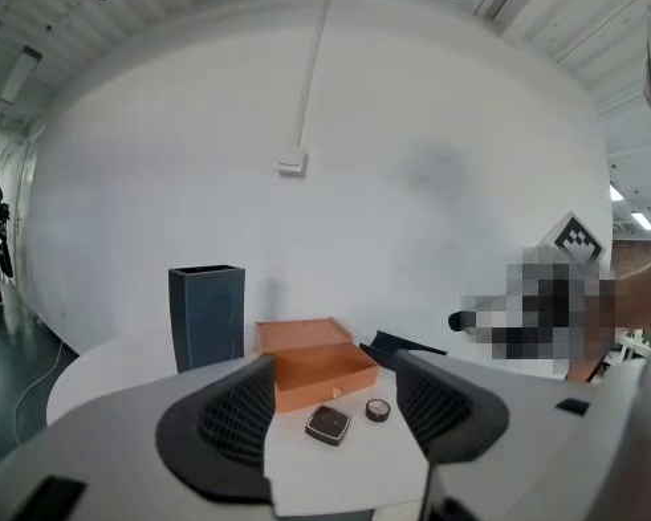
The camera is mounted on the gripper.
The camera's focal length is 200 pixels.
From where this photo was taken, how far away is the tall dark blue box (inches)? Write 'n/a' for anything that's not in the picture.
14.2

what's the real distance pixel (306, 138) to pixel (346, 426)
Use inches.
31.3

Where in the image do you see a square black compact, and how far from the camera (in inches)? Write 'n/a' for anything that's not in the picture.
(330, 426), 11.2 in

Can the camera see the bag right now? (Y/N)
N

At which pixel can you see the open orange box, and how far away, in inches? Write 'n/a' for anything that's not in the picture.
(314, 373), 17.8 in

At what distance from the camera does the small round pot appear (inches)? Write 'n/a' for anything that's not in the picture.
12.9

